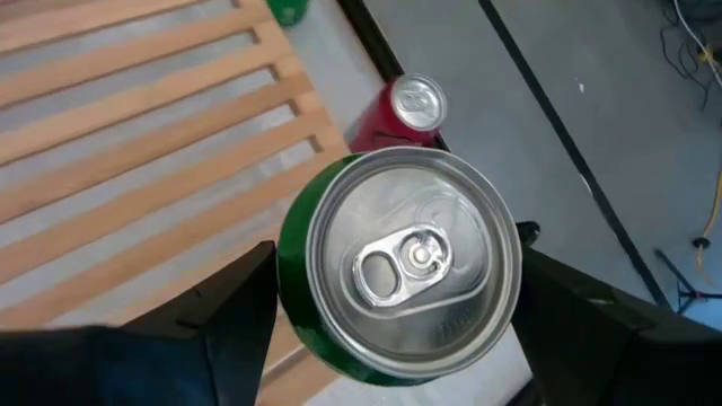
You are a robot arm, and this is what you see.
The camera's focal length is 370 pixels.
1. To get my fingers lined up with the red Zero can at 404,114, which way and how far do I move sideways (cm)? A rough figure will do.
3 cm to the right.
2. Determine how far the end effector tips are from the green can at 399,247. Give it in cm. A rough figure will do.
~2 cm.
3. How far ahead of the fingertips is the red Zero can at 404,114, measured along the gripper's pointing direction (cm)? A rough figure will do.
~24 cm.
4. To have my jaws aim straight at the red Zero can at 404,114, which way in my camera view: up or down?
Up.
